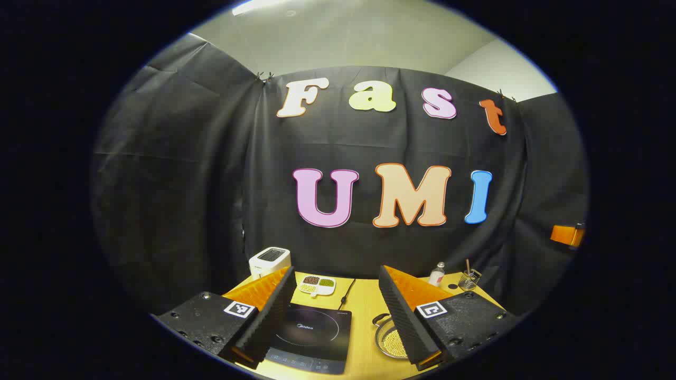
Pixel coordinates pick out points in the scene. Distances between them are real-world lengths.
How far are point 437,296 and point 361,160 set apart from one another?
678 mm

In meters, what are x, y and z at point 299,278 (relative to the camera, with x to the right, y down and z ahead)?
(-0.189, 0.465, 0.701)

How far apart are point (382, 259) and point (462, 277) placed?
0.45 metres

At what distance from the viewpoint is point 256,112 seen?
77.6cm

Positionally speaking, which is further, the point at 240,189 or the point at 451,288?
the point at 240,189

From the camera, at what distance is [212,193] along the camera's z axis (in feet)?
2.04

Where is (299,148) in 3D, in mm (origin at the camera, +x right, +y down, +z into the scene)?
(-185, -244, 752)

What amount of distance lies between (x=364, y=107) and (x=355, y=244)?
71.7 cm

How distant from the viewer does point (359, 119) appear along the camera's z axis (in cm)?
69.9

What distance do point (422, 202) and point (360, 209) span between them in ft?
0.91

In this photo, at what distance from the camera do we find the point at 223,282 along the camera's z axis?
63.6 centimetres

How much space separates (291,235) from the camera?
0.77 meters

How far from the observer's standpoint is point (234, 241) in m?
0.76

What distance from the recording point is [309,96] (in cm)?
73.5

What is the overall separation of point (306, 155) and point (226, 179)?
432mm

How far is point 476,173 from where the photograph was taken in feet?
2.00

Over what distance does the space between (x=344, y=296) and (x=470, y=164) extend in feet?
2.92

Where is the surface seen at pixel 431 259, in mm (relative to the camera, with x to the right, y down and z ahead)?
(460, 373, 686)

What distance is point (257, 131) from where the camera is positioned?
0.78 meters

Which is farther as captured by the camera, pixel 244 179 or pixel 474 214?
pixel 244 179

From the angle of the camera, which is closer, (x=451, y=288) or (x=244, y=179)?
(x=451, y=288)
